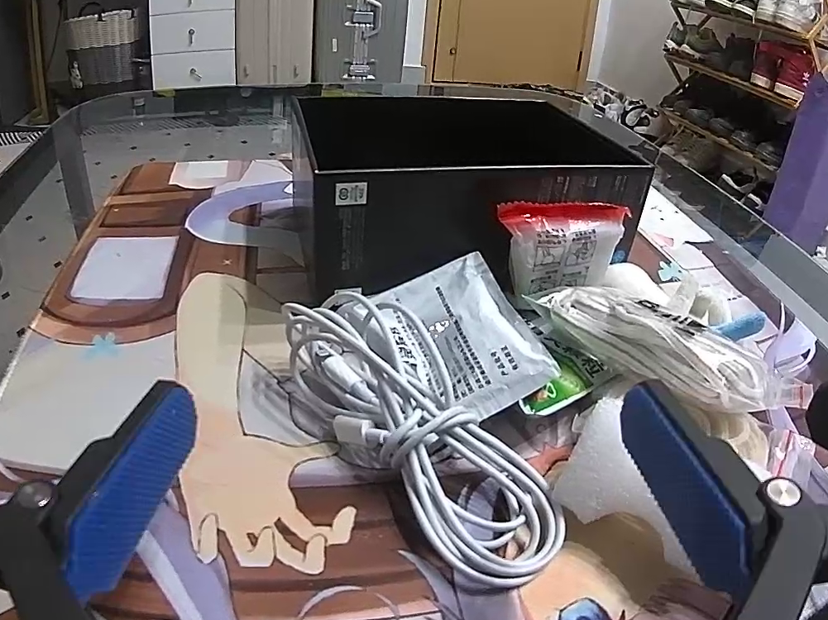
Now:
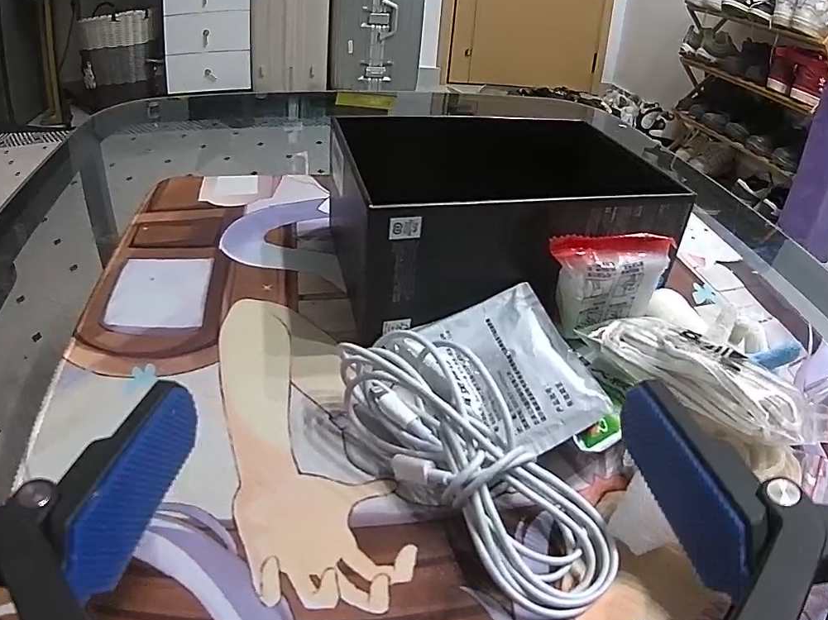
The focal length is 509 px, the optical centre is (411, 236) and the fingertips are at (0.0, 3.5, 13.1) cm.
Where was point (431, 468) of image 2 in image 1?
[370, 427]
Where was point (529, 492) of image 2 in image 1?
[474, 457]
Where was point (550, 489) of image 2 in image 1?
[495, 455]
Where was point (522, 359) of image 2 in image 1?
[468, 323]
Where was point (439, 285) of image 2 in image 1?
[389, 254]
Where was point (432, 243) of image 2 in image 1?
[380, 210]
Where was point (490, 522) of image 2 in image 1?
[428, 484]
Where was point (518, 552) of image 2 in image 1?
[459, 517]
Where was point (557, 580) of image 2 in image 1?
[501, 547]
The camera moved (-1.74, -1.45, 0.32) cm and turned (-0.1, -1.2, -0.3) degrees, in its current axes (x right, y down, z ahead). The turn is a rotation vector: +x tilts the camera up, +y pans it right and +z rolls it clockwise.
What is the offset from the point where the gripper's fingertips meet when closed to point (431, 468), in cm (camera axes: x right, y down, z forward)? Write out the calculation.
Same point in image 1: (370, 427)
Lens distortion: too large to triangulate
Depth by eye ≈ 15.9 cm
Right of the camera ≈ 0.7 cm
Down from the camera ≈ 7.8 cm
From the fingertips = (right, down, depth) - fingertips = (0.7, 7.8, 15.9) - (0.0, 3.5, 13.1) = (0.7, 4.3, 2.8) cm
Would closing now pinch that exact spot? no
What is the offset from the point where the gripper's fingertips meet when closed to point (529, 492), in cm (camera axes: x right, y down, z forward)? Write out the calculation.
Same point in image 1: (474, 457)
Lens distortion: too large to triangulate
Depth by eye ≈ 14.9 cm
Right of the camera ≈ 3.9 cm
Down from the camera ≈ 8.4 cm
From the fingertips = (right, down, depth) - fingertips = (3.9, 8.4, 14.9) - (0.0, 3.5, 13.1) = (3.9, 4.9, 1.8) cm
Would closing now pinch that exact spot? no
